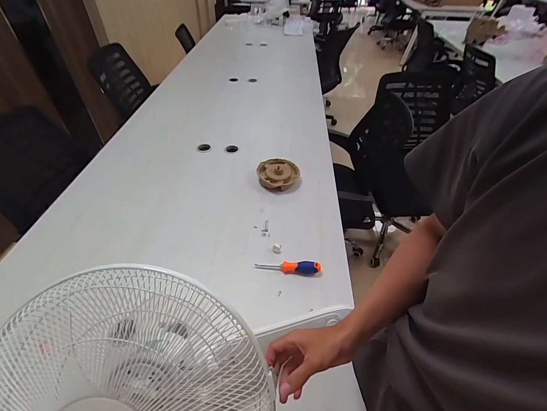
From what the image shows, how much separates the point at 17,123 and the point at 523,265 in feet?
4.506

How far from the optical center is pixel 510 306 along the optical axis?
23.6 cm

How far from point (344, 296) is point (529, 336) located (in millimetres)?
531

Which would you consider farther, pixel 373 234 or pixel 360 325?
pixel 373 234

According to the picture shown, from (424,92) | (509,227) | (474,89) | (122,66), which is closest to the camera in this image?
(509,227)

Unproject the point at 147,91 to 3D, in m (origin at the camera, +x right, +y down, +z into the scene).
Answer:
(-0.756, -0.686, 1.676)

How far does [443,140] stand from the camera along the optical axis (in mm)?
363

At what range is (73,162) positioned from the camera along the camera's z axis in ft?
3.696

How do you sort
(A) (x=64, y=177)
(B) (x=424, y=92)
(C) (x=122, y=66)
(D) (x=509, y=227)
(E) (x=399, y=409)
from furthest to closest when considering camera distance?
(C) (x=122, y=66) > (B) (x=424, y=92) > (A) (x=64, y=177) > (E) (x=399, y=409) > (D) (x=509, y=227)

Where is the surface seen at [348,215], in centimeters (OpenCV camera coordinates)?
(35.2, 4.5, 129.9)

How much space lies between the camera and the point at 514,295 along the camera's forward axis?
234 mm

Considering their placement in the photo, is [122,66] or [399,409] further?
[122,66]

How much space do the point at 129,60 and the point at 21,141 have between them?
805 mm

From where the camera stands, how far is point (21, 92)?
1478 mm

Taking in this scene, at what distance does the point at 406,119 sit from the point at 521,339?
1423mm

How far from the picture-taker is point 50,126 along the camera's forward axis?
1074 mm

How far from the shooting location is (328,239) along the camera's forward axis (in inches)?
36.39

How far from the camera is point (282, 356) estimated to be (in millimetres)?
466

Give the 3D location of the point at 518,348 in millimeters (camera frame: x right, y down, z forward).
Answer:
(197, 115, 224)

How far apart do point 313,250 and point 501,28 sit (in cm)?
223.6

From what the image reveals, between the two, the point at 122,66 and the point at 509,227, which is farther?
the point at 122,66

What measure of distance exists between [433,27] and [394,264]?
2633mm

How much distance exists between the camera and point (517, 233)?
237 millimetres
